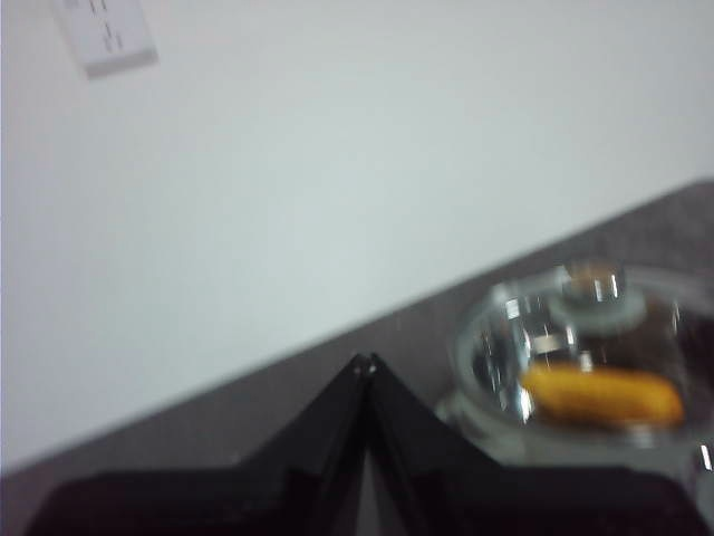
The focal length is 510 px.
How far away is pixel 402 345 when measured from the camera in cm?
73.9

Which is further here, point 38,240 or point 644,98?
point 644,98

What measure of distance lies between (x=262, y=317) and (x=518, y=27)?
1.960ft

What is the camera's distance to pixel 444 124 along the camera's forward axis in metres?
0.792

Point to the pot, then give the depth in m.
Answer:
[580,381], 0.460 m

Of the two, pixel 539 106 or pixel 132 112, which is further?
pixel 539 106

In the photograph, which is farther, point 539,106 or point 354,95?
point 539,106

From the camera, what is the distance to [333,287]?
2.645ft

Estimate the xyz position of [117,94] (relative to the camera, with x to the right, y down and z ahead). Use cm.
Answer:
(-29.4, -20.7, 60.5)

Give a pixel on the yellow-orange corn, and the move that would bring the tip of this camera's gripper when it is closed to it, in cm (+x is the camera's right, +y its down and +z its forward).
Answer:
(601, 395), offset (20.6, 8.4, 31.2)

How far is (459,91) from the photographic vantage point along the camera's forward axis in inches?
30.87

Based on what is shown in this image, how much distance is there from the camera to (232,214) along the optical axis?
2.313 ft

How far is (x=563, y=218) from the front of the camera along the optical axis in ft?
3.115

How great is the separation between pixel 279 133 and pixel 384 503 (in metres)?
0.652

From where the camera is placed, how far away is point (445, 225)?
2.800 ft

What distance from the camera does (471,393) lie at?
391 mm

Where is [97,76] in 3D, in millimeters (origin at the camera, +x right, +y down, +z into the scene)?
(-310, -223, 590)

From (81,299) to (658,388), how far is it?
2.169 ft

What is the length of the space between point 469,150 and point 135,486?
32.37 inches
